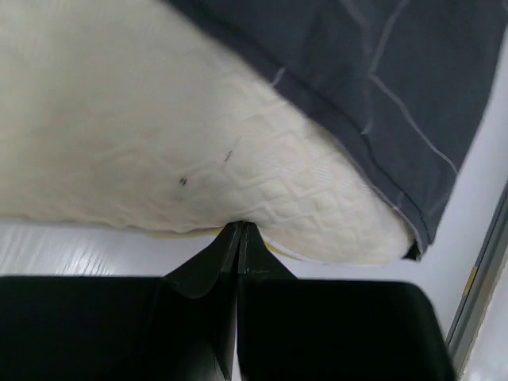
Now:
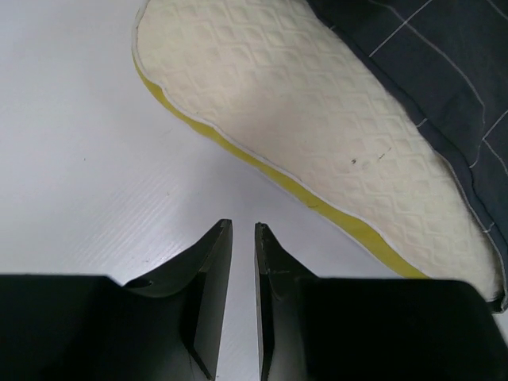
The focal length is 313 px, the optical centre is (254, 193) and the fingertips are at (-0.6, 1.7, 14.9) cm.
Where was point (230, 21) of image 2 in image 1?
out of view
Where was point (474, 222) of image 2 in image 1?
[379, 199]
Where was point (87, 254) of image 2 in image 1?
out of view
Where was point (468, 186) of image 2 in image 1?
[365, 159]
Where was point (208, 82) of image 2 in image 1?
out of view
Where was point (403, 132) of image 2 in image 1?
[252, 103]
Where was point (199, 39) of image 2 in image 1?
out of view
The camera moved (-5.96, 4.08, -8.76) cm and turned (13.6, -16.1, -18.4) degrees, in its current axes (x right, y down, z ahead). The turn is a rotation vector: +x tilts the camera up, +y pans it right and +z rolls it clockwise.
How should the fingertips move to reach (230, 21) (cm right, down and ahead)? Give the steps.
Match in image 1: out of view, so can't triangulate
Depth ~ 19.2 cm
Right of the camera ~ -1.5 cm
Down from the camera ~ -10.7 cm
From the fingertips = (right, down, depth) - fingertips = (-1.5, -10.7, 19.2) - (-0.6, 1.7, 14.9) = (-0.9, -12.4, 4.3) cm
Between the fingers? no
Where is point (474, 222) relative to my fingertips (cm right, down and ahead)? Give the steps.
Match in image 1: (379, 199)
Lens distortion: small
Without the rotation = (379, 199) rotated by (-13.6, 16.1, 18.4) degrees = (483, 348)
Parallax in y = 348 - 222 = 126 px
Pixels from centre = 348 - 193 = 155 px
Depth = (focal length * move down - pixels from centre * move ahead) / parallax = (313 * 4.08 - 155 * (-8.76)) / 126 = (1277.04 - (-1357.8)) / 126 = 2634.84 / 126 = 20.9 cm
Right of the camera ~ 14.9 cm
Down from the camera ~ 2.0 cm
From the fingertips = (right, down, depth) - fingertips = (14.9, 2.0, 20.9) - (-0.6, 1.7, 14.9) = (15.5, 0.3, 6.0) cm
Between the fingers? no
